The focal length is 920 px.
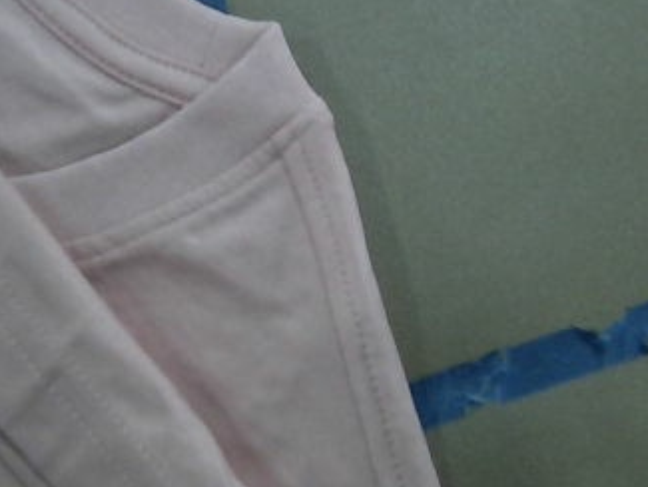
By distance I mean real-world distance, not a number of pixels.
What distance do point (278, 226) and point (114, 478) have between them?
6.0 centimetres

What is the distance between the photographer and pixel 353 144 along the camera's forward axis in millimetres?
196

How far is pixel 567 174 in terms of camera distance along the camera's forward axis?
0.630ft

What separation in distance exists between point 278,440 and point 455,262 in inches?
1.99

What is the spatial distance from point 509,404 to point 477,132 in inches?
2.21

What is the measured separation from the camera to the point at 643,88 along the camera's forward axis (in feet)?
0.641

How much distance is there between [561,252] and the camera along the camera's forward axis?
0.618 feet

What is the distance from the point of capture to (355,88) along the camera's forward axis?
198mm

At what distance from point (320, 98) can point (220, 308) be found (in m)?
0.049

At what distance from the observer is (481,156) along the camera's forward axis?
194mm

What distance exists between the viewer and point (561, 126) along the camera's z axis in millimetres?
194

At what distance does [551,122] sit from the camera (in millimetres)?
195

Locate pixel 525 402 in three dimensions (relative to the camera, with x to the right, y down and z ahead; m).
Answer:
(0.039, 0.031, 0.182)

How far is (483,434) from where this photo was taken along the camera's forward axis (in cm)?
18.2

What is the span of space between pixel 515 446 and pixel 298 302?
0.166ft

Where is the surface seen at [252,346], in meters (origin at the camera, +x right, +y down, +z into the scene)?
(-0.015, 0.021, 0.186)

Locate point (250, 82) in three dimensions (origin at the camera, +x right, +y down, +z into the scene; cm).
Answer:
(-1.6, -3.4, 19.4)
